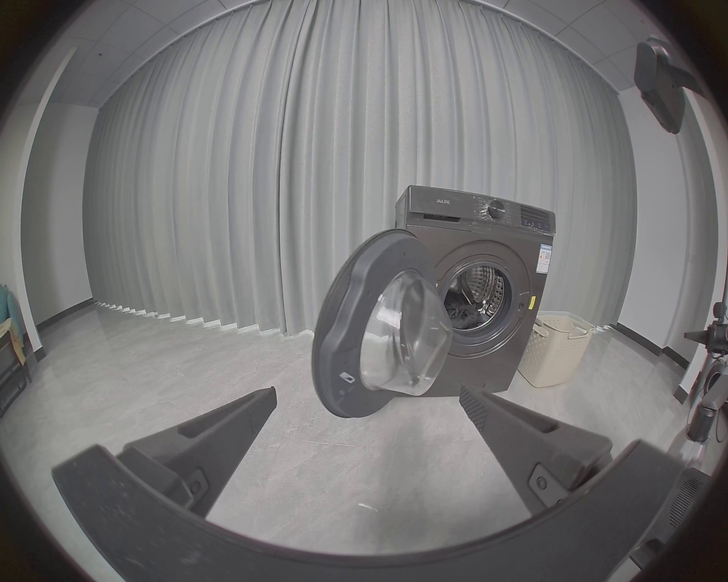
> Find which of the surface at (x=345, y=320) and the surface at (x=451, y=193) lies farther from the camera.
The surface at (x=451, y=193).
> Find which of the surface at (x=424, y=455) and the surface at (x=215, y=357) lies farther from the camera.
The surface at (x=215, y=357).
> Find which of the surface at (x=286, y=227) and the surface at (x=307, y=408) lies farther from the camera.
The surface at (x=286, y=227).
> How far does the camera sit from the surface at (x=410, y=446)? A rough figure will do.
23 inches.
